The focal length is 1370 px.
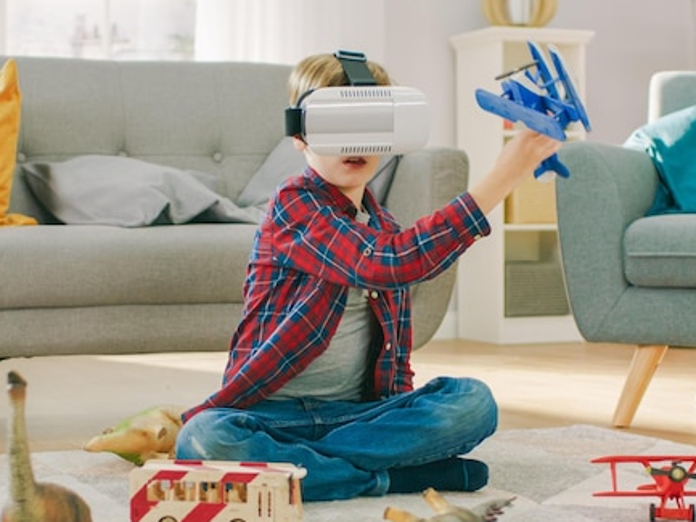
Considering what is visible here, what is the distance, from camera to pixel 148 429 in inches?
79.7

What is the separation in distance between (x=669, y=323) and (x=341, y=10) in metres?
2.22

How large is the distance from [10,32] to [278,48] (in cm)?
84

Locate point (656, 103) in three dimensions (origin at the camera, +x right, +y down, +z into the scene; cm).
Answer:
(70, -36, 311)

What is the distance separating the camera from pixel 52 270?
238 cm

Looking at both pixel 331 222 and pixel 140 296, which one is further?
pixel 140 296

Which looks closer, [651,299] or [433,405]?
[433,405]

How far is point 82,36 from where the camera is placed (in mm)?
4411

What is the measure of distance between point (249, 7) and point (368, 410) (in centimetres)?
268

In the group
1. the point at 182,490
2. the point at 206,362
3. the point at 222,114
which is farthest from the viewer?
the point at 206,362

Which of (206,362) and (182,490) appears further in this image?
(206,362)

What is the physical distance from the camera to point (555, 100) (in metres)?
1.43

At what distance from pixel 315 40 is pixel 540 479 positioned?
2682mm

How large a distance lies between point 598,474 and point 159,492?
698 millimetres

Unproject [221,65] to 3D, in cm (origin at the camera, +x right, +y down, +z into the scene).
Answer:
(-29, -44, 309)

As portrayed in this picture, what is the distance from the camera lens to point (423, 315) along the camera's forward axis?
2.51m

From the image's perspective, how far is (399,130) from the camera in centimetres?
132

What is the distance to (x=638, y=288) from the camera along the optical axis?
8.35 feet

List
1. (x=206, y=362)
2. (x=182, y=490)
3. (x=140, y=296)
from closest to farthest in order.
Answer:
(x=182, y=490), (x=140, y=296), (x=206, y=362)

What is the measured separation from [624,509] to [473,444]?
0.25 m

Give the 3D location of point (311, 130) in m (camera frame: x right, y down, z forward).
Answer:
(-0.04, -0.13, 1.33)

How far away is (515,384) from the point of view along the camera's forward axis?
327 centimetres

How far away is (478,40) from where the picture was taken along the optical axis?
4.47m
